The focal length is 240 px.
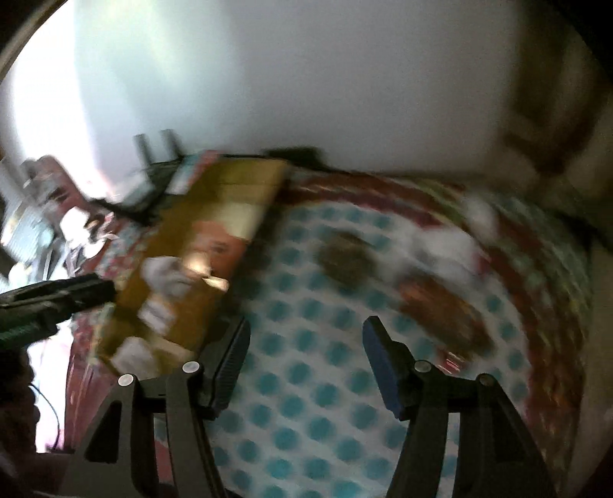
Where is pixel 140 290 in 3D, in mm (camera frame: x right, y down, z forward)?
(-220, 40, 258)

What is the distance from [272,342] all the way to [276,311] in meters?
0.03

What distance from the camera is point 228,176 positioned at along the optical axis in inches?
13.73

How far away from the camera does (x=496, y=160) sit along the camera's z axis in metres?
0.22

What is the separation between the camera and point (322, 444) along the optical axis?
0.16 metres

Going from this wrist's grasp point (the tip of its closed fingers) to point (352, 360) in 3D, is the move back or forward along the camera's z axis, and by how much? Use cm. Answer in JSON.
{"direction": "forward", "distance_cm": 6.8}

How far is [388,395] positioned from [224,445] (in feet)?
0.64

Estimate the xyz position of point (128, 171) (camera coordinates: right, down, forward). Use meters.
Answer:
(-0.540, -0.273, 0.533)

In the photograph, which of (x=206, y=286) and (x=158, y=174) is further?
(x=158, y=174)

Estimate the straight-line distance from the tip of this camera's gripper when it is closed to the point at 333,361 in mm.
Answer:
94

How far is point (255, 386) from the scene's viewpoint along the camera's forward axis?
0.652ft

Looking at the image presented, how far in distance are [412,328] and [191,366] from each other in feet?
0.64

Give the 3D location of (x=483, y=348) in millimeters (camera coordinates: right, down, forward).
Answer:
(173, 85, 170)

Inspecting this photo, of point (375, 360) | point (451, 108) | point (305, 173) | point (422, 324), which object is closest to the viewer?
point (375, 360)

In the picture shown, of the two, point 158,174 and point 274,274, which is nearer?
point 274,274

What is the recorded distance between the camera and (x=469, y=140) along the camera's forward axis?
235 mm

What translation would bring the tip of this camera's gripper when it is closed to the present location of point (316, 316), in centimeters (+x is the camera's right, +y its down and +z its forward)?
(0.9, 1.9, 10.0)

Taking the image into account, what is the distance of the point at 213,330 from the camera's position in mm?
197

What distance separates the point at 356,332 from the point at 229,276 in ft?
0.42

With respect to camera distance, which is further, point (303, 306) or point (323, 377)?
point (303, 306)

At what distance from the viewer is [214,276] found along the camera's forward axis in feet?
0.78

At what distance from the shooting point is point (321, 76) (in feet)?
0.79

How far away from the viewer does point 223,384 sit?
0.223ft

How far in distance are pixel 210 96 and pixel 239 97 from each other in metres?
0.06

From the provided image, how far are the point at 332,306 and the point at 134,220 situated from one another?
36.9 centimetres

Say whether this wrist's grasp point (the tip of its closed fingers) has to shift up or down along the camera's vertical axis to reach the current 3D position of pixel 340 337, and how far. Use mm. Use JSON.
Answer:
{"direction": "down", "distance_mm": 35}

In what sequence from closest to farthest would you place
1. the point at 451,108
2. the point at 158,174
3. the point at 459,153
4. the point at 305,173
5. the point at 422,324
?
the point at 422,324
the point at 451,108
the point at 459,153
the point at 305,173
the point at 158,174
